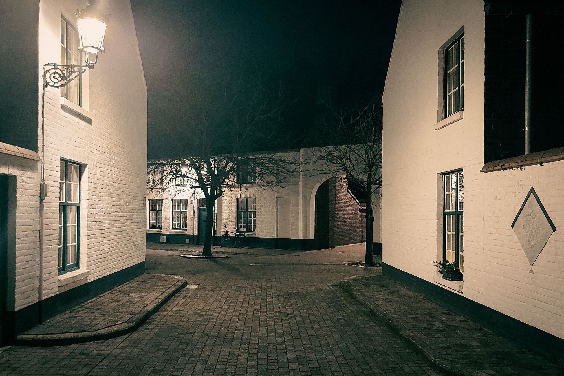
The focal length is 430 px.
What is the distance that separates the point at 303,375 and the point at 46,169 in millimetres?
5089

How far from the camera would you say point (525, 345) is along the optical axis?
5617 mm

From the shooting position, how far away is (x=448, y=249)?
8586mm

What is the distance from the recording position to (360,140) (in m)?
18.6

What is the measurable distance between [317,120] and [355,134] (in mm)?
5834

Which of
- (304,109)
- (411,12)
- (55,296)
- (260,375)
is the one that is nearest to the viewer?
(260,375)

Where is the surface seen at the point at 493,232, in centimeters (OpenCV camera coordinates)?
(318, 67, 648)

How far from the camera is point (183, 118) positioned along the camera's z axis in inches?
750

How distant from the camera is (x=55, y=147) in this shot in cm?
726

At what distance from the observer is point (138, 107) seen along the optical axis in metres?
12.2

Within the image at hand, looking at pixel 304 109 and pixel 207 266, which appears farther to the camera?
pixel 304 109

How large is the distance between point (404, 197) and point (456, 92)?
333cm

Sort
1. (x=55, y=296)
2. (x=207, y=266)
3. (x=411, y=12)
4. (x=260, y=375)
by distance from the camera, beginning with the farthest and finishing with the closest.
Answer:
1. (x=207, y=266)
2. (x=411, y=12)
3. (x=55, y=296)
4. (x=260, y=375)

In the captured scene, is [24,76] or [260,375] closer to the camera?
[260,375]

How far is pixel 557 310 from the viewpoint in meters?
5.04

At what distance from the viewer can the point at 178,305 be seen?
909 centimetres

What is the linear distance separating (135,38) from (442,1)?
7.90 meters

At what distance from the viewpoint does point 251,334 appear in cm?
678

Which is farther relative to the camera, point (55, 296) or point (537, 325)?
point (55, 296)

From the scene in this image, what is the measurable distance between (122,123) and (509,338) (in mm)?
9401

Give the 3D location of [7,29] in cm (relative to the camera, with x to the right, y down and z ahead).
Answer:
(-429, -248, 675)

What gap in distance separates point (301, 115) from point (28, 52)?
18.7 meters

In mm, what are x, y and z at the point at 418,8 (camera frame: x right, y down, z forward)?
(3208, -4222, 10195)
